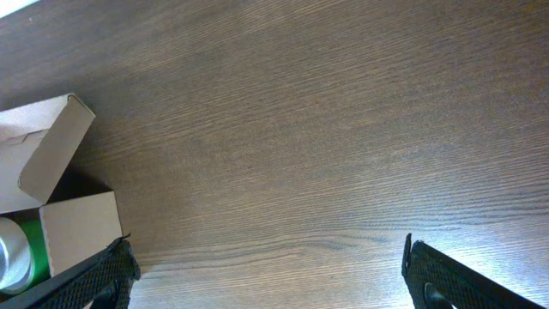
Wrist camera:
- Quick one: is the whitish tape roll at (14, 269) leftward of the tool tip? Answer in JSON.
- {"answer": true}
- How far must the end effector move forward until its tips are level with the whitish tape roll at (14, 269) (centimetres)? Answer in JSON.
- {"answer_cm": 17.7}
